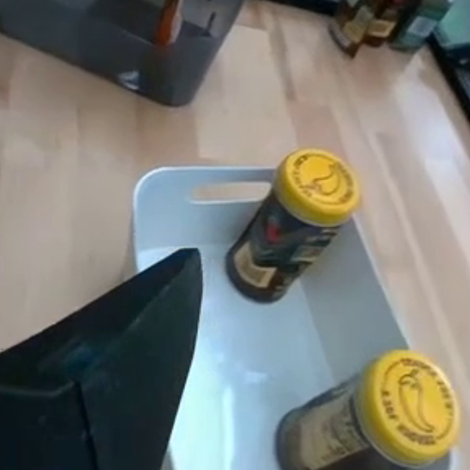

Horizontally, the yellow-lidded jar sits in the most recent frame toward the right.
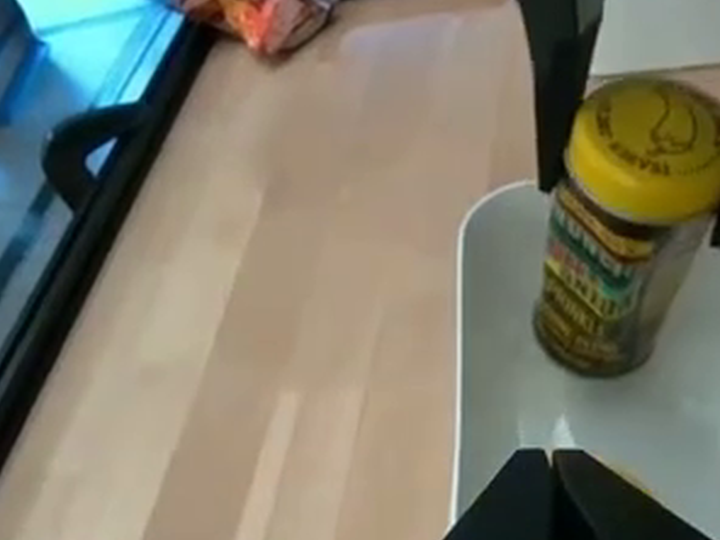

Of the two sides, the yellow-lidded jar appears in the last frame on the right.
